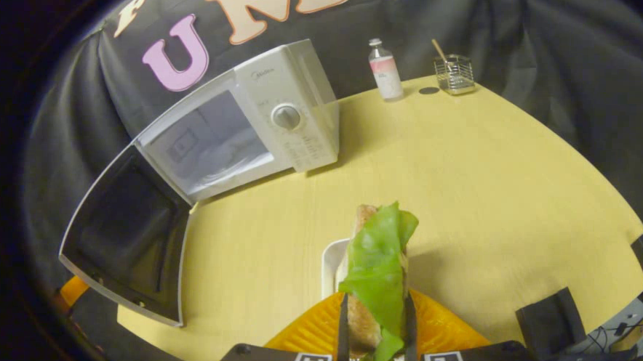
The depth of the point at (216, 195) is 21.0 inches.
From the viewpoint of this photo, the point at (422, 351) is 2.4 inches away.
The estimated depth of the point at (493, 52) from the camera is 19.6 inches.
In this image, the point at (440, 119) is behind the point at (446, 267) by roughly 8.3 inches.
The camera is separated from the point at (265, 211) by 16.2 inches.
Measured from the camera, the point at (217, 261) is 14.4 inches away.
